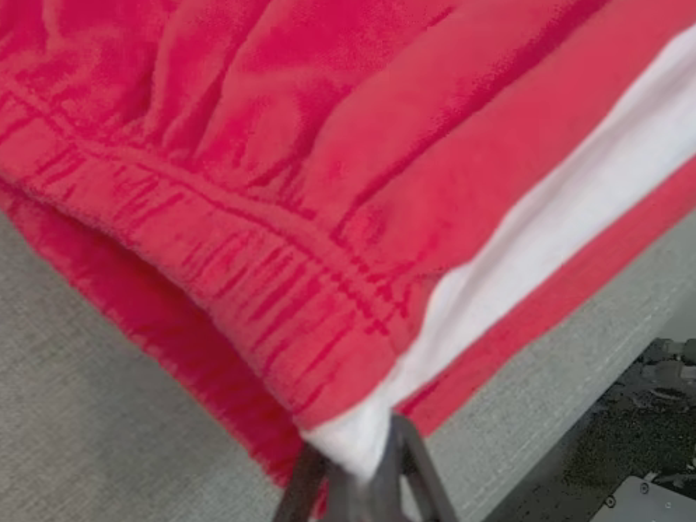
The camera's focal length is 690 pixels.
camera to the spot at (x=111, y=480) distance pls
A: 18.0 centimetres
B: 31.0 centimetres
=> A
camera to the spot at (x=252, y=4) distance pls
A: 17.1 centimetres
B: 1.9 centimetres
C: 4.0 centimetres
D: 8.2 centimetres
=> A
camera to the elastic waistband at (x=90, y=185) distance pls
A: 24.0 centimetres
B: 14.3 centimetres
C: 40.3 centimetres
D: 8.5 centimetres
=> B
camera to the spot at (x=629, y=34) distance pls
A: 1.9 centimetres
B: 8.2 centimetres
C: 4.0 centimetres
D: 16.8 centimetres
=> D
